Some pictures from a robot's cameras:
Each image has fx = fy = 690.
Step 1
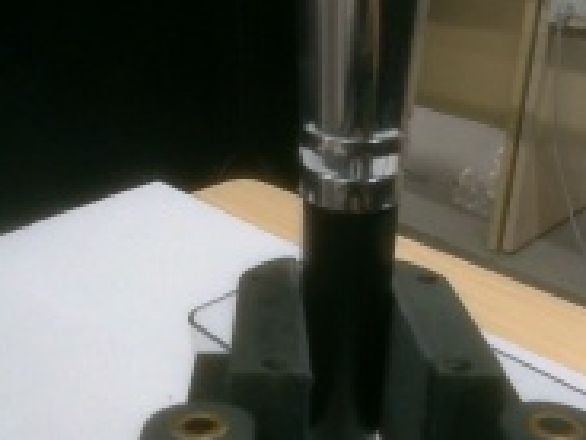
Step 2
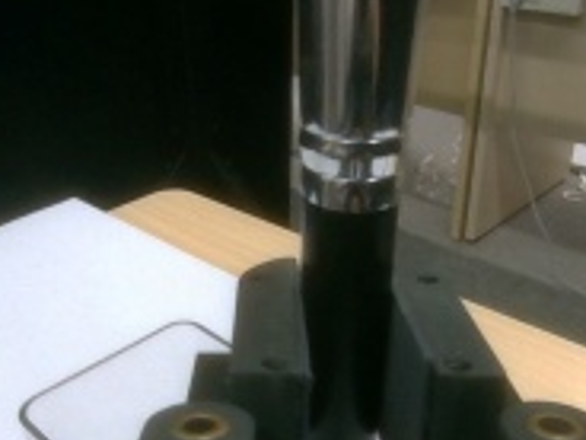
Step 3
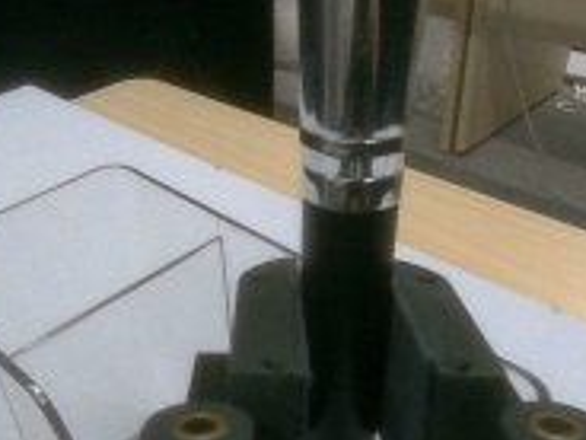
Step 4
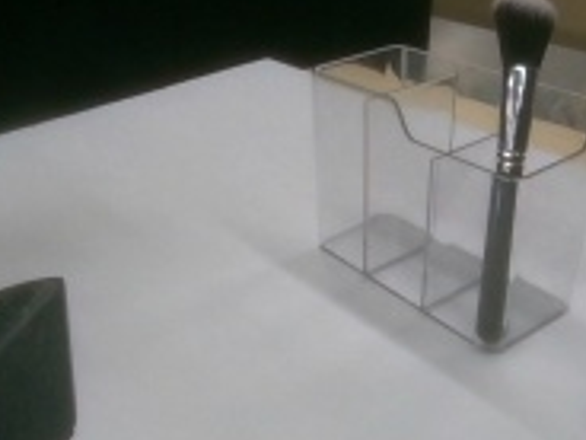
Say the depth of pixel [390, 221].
Judging by eye, pixel [390, 221] is 331 millimeters from the camera.
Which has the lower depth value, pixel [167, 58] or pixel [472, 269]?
Comparing pixel [167, 58] and pixel [472, 269], the smaller distance from the camera belongs to pixel [472, 269].
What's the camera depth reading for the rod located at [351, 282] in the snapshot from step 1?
The rod located at [351, 282] in the snapshot from step 1 is at a depth of 74 millimeters.
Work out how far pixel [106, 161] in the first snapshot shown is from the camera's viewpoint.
Measured from the camera, pixel [106, 161] in the first snapshot shown is 1142 millimeters away.
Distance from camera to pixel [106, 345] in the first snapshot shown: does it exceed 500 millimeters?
Nope.
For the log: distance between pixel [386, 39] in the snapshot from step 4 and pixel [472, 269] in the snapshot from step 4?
A string stretched from pixel [386, 39] in the snapshot from step 4 to pixel [472, 269] in the snapshot from step 4 would measure 1235 millimeters.
